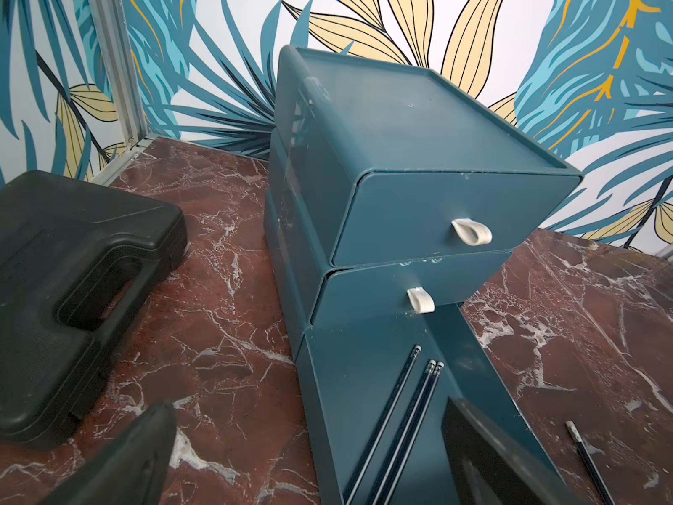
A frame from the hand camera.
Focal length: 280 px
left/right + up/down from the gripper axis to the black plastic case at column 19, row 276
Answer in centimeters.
Aligning the claw with the black plastic case at column 19, row 276 in the gripper's frame takes 24.8 cm left and 3.9 cm down.
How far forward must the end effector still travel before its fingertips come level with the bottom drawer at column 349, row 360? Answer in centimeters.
The along-axis distance from the fingertips to the bottom drawer at column 349, row 360 works out to 16.7 cm.
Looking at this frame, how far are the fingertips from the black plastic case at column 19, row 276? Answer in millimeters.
The distance from the fingertips to the black plastic case at column 19, row 276 is 289 mm.
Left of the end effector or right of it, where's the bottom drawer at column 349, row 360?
Compared with the jaws, the bottom drawer at column 349, row 360 is off to the right.
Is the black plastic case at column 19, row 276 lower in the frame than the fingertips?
No.
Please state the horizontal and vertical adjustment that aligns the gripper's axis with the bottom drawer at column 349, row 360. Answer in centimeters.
The in-plane displacement from the gripper axis to the bottom drawer at column 349, row 360 amounts to 4.6 cm right and 15.5 cm down.
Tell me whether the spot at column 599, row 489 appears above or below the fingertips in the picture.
The spot at column 599, row 489 appears below the fingertips in the picture.
